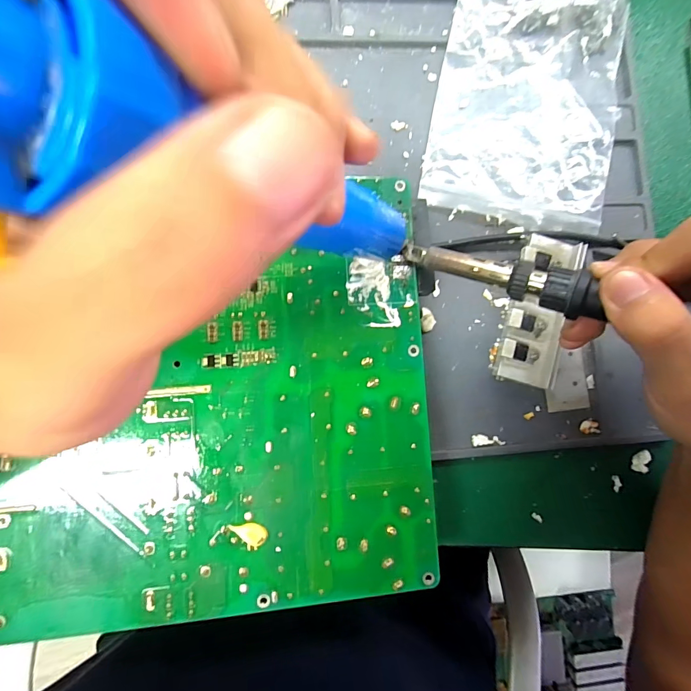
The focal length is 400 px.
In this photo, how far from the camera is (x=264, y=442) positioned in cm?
20.2

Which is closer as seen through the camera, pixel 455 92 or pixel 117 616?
pixel 117 616

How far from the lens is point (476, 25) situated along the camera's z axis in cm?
24.5

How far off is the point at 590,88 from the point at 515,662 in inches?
20.42

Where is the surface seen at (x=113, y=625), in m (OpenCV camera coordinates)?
(-0.107, 0.129, 0.195)

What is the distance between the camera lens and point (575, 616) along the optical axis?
32.31 inches

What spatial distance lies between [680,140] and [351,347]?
0.279 meters

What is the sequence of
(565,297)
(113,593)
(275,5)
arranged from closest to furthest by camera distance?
(565,297) < (113,593) < (275,5)

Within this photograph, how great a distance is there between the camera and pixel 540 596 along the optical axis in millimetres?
848

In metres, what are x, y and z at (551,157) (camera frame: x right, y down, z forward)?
(0.137, -0.125, 0.251)

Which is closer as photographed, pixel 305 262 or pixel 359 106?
pixel 305 262

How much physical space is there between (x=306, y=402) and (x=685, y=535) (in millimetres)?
210

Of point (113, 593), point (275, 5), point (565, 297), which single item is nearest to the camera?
point (565, 297)

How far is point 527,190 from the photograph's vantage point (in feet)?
0.816

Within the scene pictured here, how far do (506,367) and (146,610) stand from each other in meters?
0.222

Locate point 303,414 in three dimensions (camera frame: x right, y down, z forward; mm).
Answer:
(-21, 35, 205)

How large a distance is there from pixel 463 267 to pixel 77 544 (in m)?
0.224

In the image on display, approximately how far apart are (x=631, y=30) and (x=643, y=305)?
252mm

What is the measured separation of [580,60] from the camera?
25.2cm

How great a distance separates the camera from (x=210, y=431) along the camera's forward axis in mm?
199

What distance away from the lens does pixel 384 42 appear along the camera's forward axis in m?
0.247

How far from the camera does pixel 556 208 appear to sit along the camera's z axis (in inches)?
9.76

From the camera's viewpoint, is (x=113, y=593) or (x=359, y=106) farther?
(x=359, y=106)
